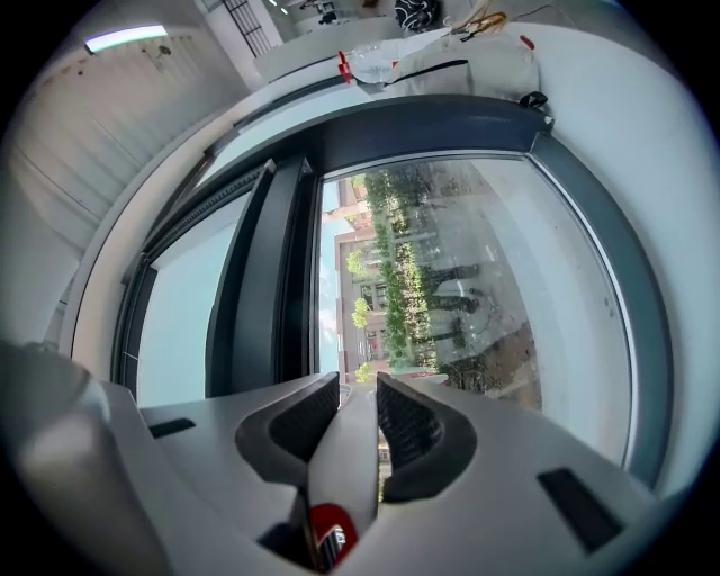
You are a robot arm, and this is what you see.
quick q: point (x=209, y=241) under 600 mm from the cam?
Yep
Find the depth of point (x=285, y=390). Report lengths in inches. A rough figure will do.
3 in
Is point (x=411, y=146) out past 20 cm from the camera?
Yep
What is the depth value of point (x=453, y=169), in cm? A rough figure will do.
33 cm
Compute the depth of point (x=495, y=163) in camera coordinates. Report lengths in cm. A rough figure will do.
31 cm
